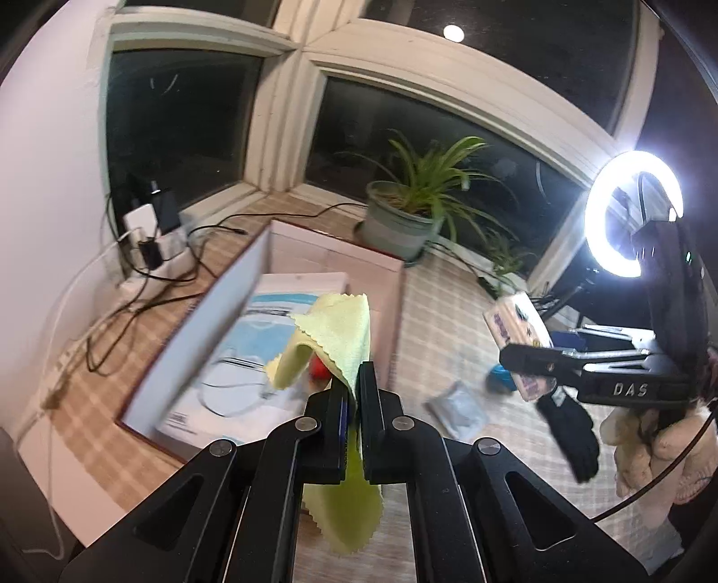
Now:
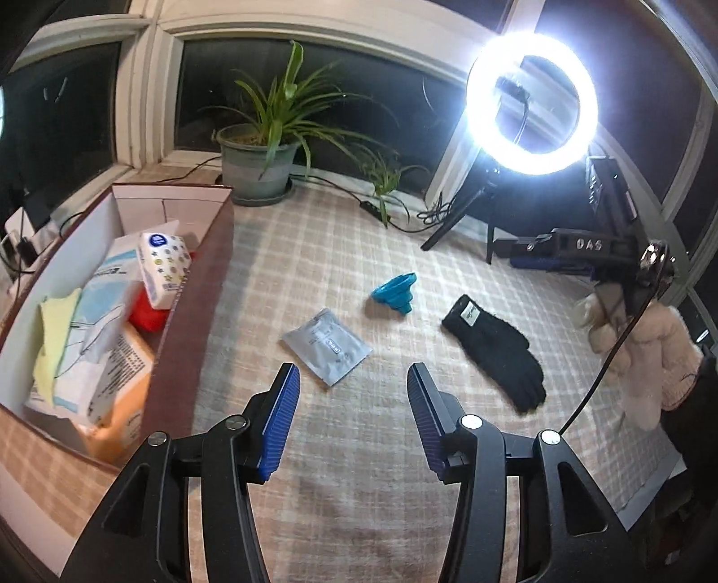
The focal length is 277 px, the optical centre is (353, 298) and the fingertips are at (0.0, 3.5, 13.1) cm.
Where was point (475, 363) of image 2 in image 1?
[555, 438]
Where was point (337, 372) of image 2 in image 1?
[466, 435]
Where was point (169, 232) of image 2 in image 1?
[339, 286]
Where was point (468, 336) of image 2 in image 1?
[552, 414]
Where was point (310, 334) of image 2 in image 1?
[450, 401]
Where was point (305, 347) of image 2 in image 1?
[446, 412]
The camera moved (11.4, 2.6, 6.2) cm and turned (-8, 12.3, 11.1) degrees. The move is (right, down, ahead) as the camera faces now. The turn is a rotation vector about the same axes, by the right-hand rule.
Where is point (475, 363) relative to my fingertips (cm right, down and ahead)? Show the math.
Same point in image 1: (555, 438)
Lens distortion: too large to triangulate
Estimated depth: about 33.6 cm
Right of the camera: about 16.2 cm
Down from the camera: about 8.7 cm
Offset = (right, down, depth) - fingertips = (16.2, 8.7, 33.6) - (0.0, 3.5, 13.1) = (16.2, 5.2, 20.5) cm
If I closed now, would that point be between the fingertips? no
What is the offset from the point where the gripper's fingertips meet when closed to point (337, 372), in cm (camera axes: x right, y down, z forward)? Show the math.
Same point in image 1: (466, 435)
Lens distortion: too large to triangulate
Estimated depth: about 27.5 cm
Right of the camera: about -1.6 cm
Down from the camera: about 7.6 cm
Offset = (right, down, depth) - fingertips = (-1.6, 7.6, 27.5) - (0.0, 3.5, 13.1) = (-1.6, 4.1, 14.4) cm
If I closed now, would that point be between the fingertips? no
